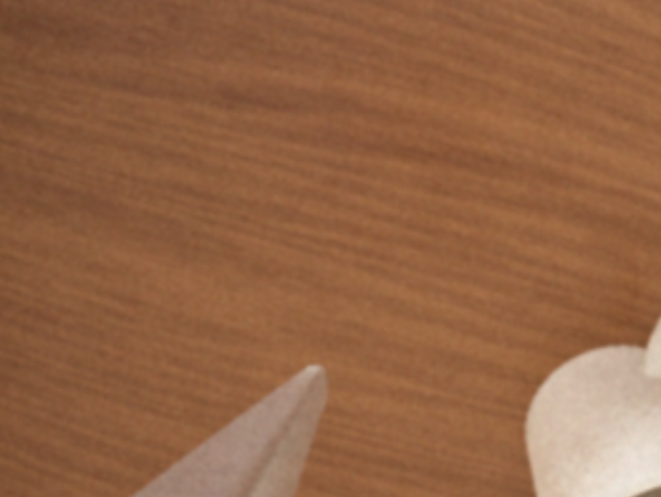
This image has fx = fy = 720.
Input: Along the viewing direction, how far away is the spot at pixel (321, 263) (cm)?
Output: 26.8 cm
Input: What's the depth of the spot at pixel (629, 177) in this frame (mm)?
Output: 242 mm
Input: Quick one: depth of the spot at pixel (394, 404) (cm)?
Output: 28.0 cm
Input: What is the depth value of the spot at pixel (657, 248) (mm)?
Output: 247 mm
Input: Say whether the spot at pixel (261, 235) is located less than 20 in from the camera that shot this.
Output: yep
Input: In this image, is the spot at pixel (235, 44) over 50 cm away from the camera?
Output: nope
